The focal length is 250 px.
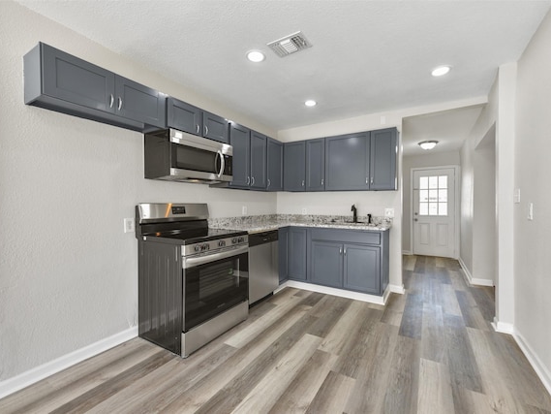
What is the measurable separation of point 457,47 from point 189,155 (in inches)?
102

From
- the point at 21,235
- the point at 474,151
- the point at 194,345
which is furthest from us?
the point at 474,151

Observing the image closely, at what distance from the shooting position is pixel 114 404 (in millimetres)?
1624

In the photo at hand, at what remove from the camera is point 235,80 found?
8.95 ft

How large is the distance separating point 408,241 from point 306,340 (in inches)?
199

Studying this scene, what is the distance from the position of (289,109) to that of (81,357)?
340cm

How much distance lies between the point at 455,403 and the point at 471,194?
373 cm

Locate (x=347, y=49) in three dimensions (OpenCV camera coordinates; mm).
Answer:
(619, -1341, 2109)

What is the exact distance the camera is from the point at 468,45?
199cm

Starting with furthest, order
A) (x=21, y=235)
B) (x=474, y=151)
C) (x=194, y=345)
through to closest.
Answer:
(x=474, y=151), (x=194, y=345), (x=21, y=235)

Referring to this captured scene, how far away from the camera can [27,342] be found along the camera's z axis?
1.82 metres

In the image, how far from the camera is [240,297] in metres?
2.66

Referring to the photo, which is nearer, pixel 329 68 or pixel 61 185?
pixel 61 185

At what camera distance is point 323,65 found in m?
2.36

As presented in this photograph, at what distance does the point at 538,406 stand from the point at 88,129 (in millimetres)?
3715

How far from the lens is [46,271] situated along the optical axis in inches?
75.4

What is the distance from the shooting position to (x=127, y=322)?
2.38 meters

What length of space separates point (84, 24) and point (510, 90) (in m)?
3.68

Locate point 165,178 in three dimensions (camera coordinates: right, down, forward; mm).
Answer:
(-1081, -278, 2541)

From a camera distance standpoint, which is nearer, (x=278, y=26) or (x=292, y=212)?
(x=278, y=26)

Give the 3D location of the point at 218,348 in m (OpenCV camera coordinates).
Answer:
(-0.49, 1.23, 2.22)

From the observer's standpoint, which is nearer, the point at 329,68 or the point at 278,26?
the point at 278,26

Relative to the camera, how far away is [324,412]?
150 cm
